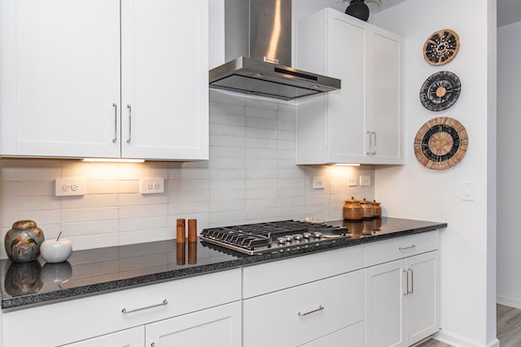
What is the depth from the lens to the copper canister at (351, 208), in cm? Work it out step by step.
Edge pixels: (353, 196), (353, 221)
Actual span across the line of sight ≈ 19.6 cm
Span in pixels = 221 - 196 = 25 px
Focal length ≈ 380 px
Depth = focal length · actual span / span in pixels = 380 · 19.6 / 25 = 297.9 cm
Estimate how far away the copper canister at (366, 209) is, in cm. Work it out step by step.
Edge pixels: (364, 198), (368, 219)
Actual span across the line of sight ≈ 17.2 cm
Span in pixels = √((368 - 364)² + (219 - 198)²) = 21 px
Depth = focal length · actual span / span in pixels = 380 · 17.2 / 21 = 311.2 cm
